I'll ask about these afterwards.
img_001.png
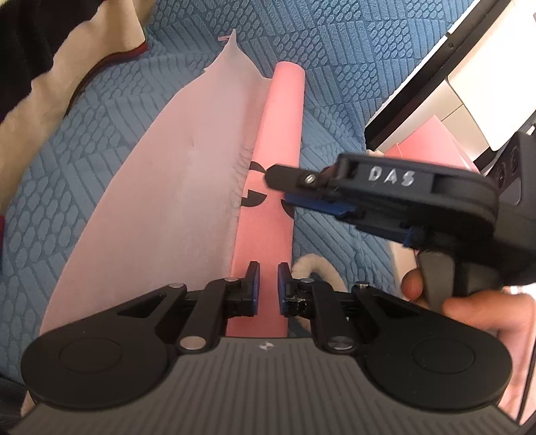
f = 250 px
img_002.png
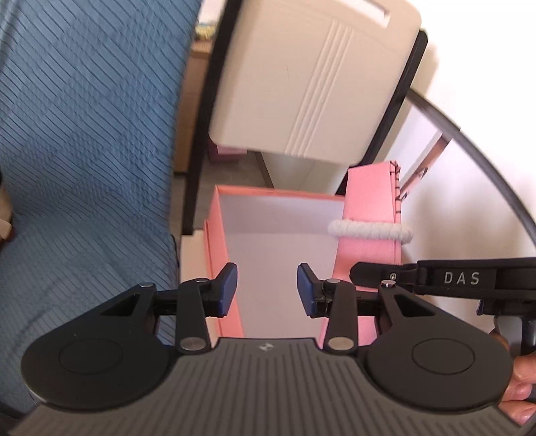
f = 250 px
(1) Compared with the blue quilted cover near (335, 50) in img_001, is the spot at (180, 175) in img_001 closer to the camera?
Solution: Yes.
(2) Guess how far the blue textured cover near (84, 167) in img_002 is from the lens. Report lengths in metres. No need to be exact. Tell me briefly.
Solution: Depth: 0.32 m.
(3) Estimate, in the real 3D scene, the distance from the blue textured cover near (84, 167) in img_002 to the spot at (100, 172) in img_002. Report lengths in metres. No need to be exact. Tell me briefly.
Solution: Approximately 0.03 m.
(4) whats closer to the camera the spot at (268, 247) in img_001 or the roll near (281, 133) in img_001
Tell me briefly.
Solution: Pretty sure it's the spot at (268, 247) in img_001.
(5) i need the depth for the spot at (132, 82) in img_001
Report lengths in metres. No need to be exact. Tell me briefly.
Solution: Somewhere near 0.21 m.
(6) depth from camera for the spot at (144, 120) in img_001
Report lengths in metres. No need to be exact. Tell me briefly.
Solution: The spot at (144, 120) in img_001 sits about 0.19 m away.
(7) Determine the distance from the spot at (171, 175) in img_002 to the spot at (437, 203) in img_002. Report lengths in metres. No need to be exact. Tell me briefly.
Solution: Around 0.49 m, point to point.
